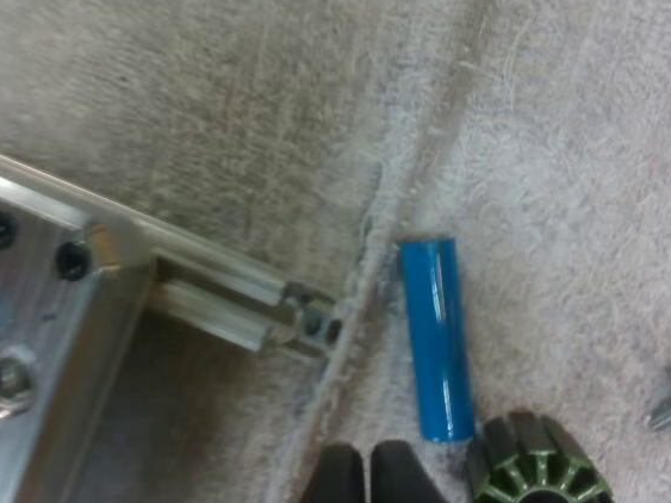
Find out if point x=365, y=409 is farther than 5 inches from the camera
Yes.

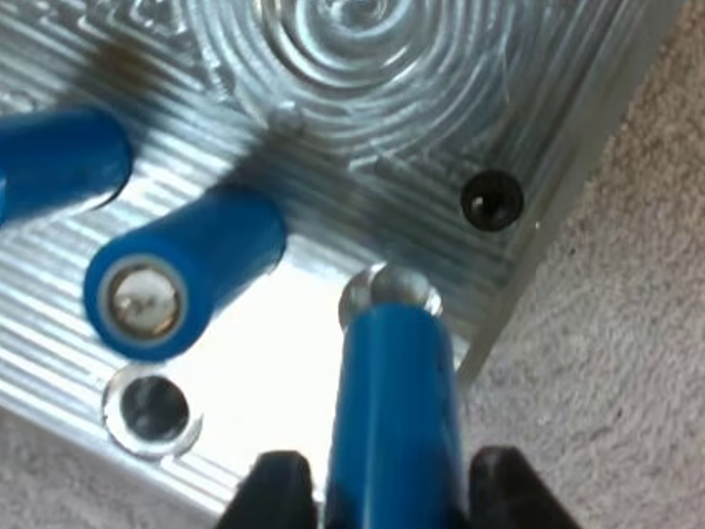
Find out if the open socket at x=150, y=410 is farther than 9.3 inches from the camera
No.

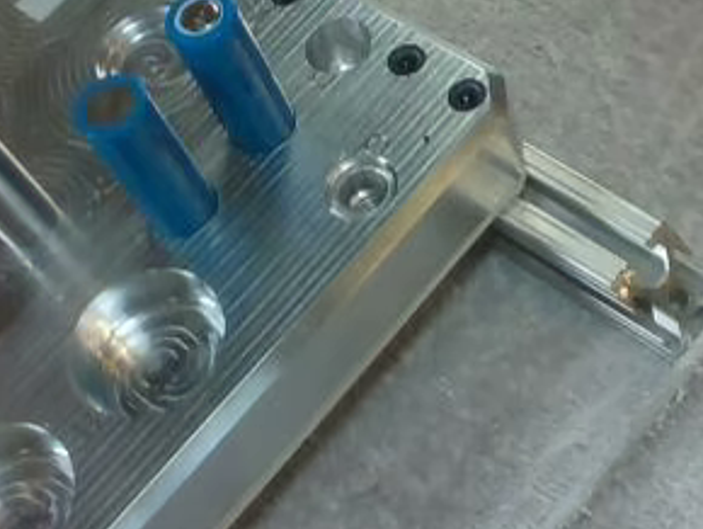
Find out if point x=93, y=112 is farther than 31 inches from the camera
No.

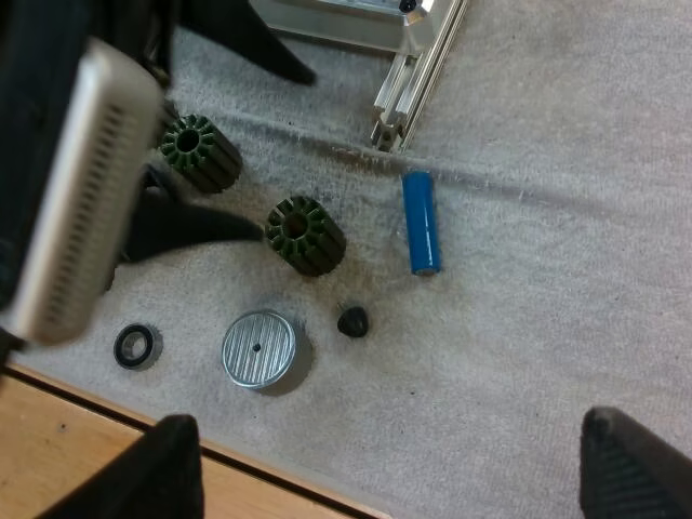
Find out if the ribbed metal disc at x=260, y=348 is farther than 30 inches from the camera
No.

